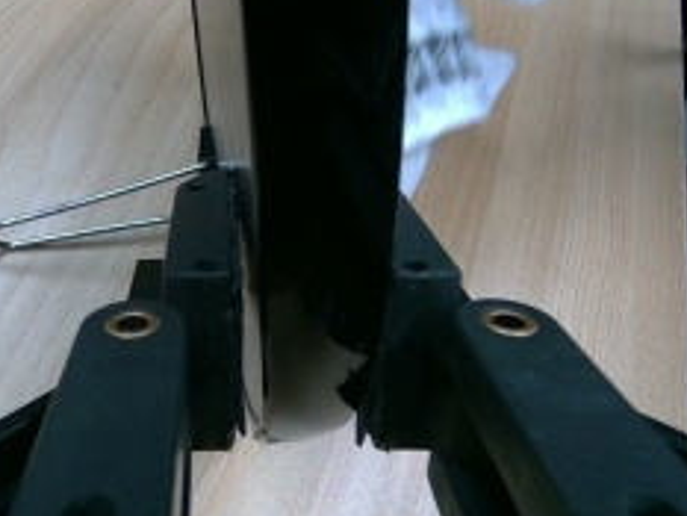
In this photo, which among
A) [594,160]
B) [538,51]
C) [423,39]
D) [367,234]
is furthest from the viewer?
[538,51]

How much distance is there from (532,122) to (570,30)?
8.5cm

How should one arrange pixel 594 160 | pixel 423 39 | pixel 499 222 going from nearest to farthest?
pixel 423 39, pixel 499 222, pixel 594 160

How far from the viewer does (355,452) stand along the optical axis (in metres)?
0.191

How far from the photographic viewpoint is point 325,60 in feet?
0.222

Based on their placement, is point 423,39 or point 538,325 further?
point 423,39

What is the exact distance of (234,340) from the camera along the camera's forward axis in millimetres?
84

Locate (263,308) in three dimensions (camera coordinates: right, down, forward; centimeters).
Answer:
(-1.0, 0.6, 8.2)

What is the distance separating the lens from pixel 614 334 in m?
0.245

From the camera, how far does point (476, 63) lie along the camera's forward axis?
18.9 cm

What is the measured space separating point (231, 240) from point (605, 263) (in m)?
0.208

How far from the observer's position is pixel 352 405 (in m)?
0.093

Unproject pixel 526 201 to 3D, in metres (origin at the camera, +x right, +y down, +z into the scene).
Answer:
(0.072, -0.023, 0.271)

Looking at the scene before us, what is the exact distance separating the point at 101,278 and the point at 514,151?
0.181m

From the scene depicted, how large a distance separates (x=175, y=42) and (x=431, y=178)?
4.81 inches

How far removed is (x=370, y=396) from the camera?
91mm

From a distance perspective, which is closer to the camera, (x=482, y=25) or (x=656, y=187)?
(x=656, y=187)

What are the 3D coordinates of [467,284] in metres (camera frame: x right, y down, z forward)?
(0.043, 0.009, 0.238)

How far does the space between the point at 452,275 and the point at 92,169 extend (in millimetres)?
170

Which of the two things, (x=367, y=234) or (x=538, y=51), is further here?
(x=538, y=51)

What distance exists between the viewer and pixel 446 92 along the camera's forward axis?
0.177 m

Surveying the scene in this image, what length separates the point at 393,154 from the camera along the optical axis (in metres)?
0.075

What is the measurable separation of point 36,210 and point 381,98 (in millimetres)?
168
